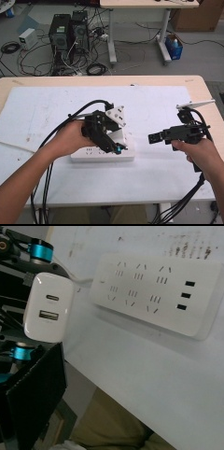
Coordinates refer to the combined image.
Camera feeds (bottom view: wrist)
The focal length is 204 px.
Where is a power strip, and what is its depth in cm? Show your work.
Position in the image: (161, 291)
Edge pixels: (146, 321), (168, 257)
Size in pixels = √((168 − 146)² + (321 − 257)²) = 68 px
True size ≈ 8.5 cm
Depth = focal length × true size / size in pixels = 204 × 8.5 / 68 = 25.5 cm
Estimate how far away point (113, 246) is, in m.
0.38
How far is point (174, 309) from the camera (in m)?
0.24
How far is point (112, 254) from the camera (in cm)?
32.8
